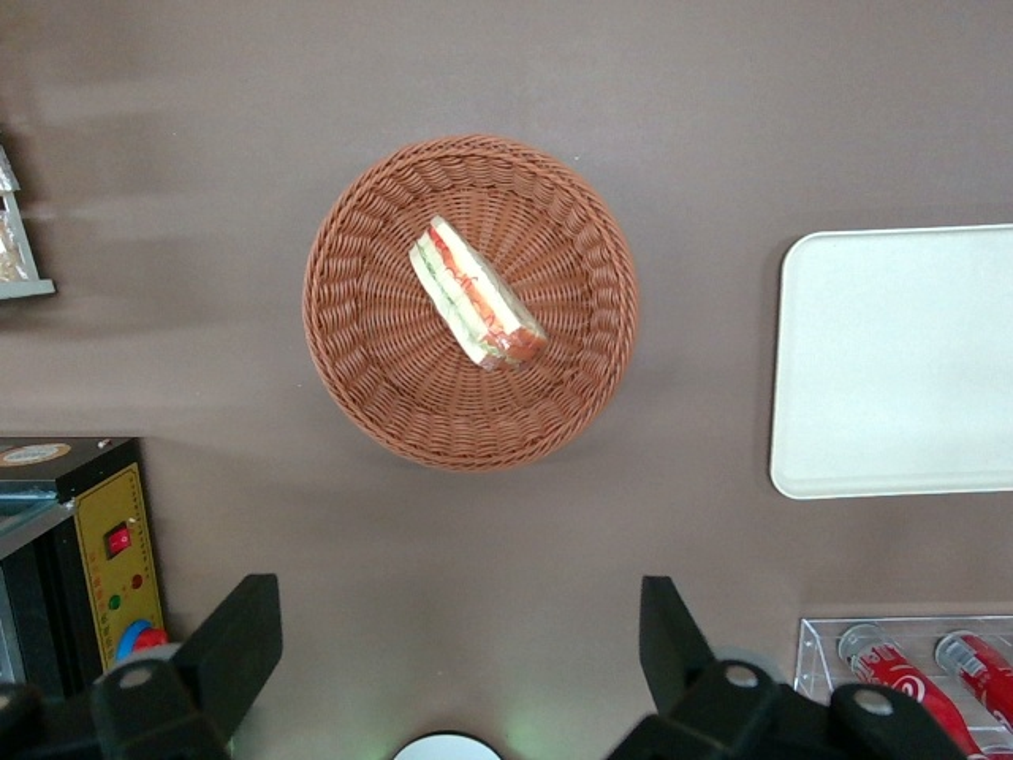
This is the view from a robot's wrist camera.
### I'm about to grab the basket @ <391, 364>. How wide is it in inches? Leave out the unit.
11.3

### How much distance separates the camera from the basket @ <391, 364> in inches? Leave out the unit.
23.1

